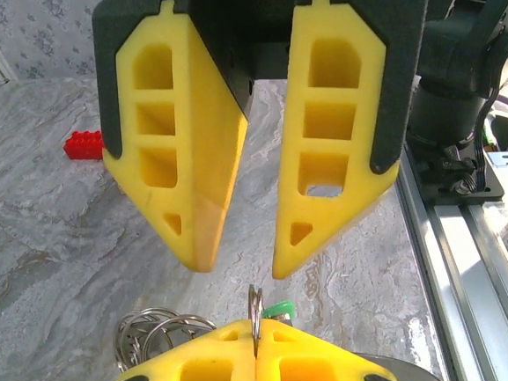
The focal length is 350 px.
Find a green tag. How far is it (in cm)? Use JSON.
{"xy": [286, 309], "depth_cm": 25.7}
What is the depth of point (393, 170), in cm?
7.4
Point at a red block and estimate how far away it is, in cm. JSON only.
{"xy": [84, 146], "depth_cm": 42.7}
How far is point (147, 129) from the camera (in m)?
0.089
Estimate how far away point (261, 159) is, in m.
0.396
